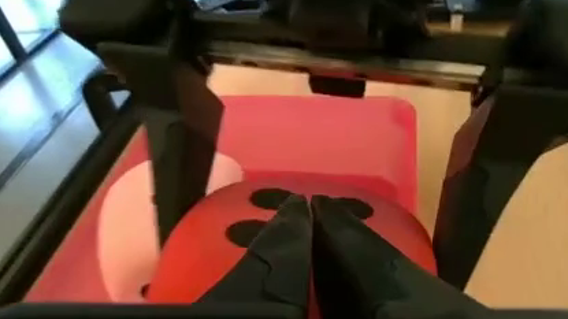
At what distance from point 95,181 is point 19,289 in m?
0.100

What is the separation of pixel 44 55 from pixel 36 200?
44.52 inches

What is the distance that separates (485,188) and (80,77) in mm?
2209

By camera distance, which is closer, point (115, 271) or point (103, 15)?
point (103, 15)

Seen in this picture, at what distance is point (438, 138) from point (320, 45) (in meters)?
0.240

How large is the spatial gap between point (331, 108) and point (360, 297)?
244mm

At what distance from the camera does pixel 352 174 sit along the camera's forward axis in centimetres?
32.1

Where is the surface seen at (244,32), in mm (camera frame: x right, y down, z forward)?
(-13, -43, 146)

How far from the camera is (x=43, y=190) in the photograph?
4.961ft

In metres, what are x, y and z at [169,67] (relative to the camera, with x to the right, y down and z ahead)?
(-0.037, -0.029, 0.139)

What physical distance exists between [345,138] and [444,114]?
0.117 meters

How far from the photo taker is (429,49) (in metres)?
0.143

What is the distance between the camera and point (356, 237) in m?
0.082

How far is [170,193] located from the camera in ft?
0.540

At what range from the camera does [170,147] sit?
6.24 inches

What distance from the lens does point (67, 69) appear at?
212.1cm

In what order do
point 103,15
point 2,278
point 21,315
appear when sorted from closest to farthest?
point 21,315 → point 103,15 → point 2,278

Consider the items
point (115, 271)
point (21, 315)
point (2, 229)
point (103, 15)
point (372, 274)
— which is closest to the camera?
point (21, 315)

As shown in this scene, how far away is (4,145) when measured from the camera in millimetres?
1716

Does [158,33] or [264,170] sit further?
[264,170]

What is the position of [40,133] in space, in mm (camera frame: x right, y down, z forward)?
(-997, -106, 1750)

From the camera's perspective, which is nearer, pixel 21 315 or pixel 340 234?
pixel 21 315

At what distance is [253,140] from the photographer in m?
0.329
